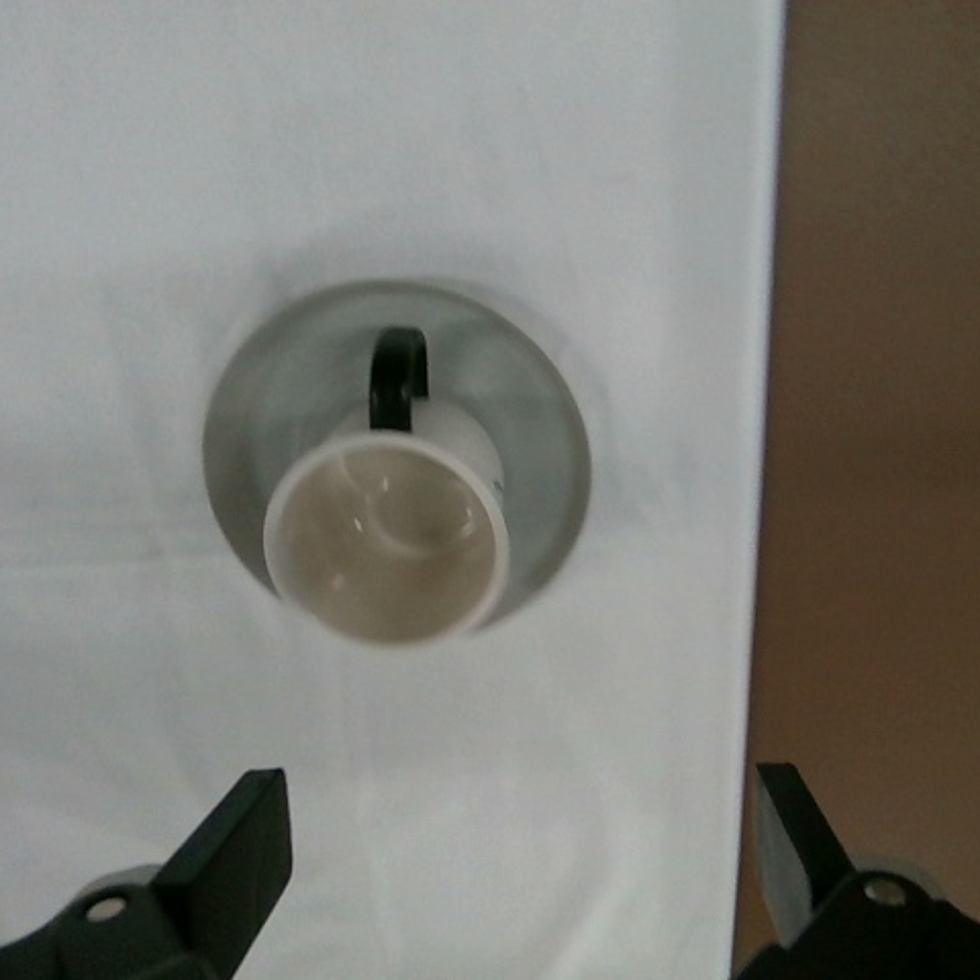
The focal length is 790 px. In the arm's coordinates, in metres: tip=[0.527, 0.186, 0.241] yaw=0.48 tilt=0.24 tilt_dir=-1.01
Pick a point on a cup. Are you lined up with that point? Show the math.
Cup: at (386, 540)
Going straight down, the gripper lands at: (537, 446)
Gap right in the image ≈ -0.078 m
Gap up in the image ≈ -0.050 m
Image right, in the arm's axes = (cos(yaw), sin(yaw)) = (cos(0.48), sin(0.48)) = (0.887, 0.462)
Image up, in the arm's axes = (-sin(yaw), cos(yaw)) = (-0.462, 0.887)
Move = gap right × image right + gap up × image up = -0.078 × (0.887, 0.462) + (-0.050) × (-0.462, 0.887) = (-0.046, -0.080) m
Target = tip + move = (0.527, 0.186) + (-0.046, -0.080) = (0.481, 0.106) m
Length of the move = √((-0.046)² + (-0.080)²) = 0.092 m
Lined up (within 0.02 m)? 0.092 ≥ 0.02, so no
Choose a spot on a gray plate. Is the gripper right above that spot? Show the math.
Gray plate: at (299, 376)
Going straight down, the gripper lands at: (537, 446)
Gap right in the image ≈ -0.109 m
Gap up in the image ≈ 0.037 m
Image right, in the arm's axes = (cos(yaw), sin(yaw)) = (cos(0.48), sin(0.48)) = (0.887, 0.462)
Image up, in the arm's axes = (-sin(yaw), cos(yaw)) = (-0.462, 0.887)
Move = gap right × image right + gap up × image up = -0.109 × (0.887, 0.462) + 0.037 × (-0.462, 0.887) = (-0.114, -0.018) m
Target = tip + move = (0.527, 0.186) + (-0.114, -0.018) = (0.413, 0.168) m
Length of the move = √((-0.114)² + (-0.018)²) = 0.115 m
Lined up (within 0.02 m)? 0.115 ≥ 0.02, so no
